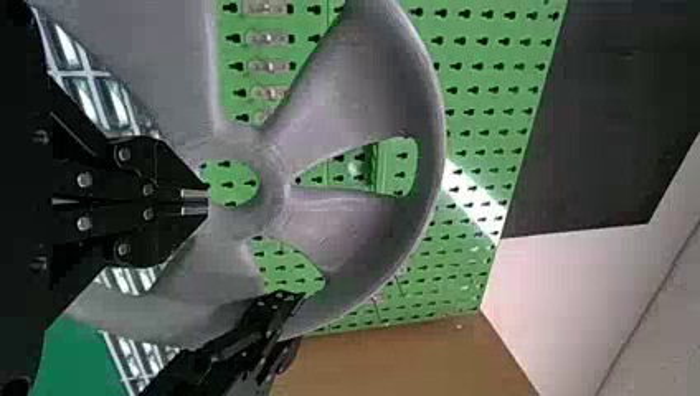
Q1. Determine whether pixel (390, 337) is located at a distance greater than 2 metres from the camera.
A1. Nope

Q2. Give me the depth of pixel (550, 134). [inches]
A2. 37.7 inches

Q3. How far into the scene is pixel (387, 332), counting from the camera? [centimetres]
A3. 111.6 centimetres

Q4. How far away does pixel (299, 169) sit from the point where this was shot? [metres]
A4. 0.227 metres

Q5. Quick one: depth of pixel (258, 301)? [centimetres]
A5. 28.6 centimetres

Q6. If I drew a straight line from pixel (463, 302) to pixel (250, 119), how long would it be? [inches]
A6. 33.3 inches

